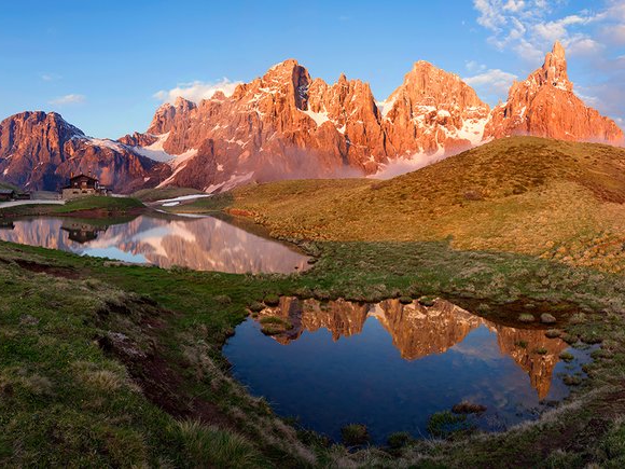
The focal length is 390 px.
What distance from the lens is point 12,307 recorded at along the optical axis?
15580 millimetres

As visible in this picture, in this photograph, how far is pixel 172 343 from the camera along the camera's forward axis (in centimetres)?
1982

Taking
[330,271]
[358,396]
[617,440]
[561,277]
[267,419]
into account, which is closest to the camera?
[617,440]

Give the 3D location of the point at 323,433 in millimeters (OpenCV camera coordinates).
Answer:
(454, 7767, 15034)

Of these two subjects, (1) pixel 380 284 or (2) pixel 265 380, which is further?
(1) pixel 380 284

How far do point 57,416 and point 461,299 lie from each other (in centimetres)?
2896

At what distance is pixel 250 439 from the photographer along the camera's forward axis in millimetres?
12509

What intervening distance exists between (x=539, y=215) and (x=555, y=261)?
69.3 ft

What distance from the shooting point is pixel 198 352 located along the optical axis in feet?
64.4

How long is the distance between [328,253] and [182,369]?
36200 mm

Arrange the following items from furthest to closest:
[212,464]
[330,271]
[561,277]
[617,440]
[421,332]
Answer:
1. [330,271]
2. [561,277]
3. [421,332]
4. [617,440]
5. [212,464]

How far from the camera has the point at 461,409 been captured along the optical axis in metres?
16.5

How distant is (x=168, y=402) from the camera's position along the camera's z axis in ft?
41.0

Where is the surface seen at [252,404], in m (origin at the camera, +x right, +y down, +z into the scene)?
(-2.38, 6.84, 15.59)

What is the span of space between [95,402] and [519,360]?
20322 millimetres

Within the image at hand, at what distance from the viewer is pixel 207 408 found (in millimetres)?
14011

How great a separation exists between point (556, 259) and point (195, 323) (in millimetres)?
35417

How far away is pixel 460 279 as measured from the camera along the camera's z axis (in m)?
35.4

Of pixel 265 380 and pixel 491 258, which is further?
pixel 491 258

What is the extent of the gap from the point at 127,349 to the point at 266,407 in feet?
19.4

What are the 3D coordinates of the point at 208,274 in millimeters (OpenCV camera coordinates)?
(-10260, 3980, 38652)

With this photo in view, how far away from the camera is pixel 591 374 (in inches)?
722

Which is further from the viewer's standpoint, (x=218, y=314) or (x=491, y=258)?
(x=491, y=258)
